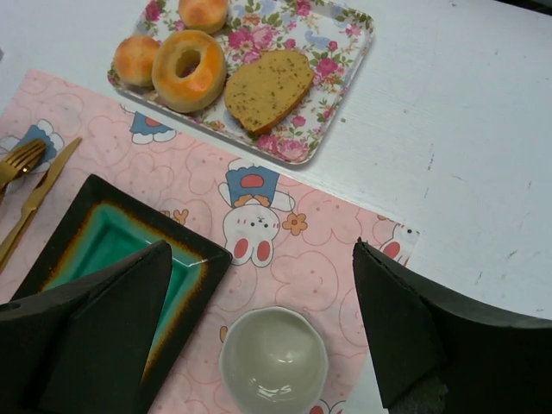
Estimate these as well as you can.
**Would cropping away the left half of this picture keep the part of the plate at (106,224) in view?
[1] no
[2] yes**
1

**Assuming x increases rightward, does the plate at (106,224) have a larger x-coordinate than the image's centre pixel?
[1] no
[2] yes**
1

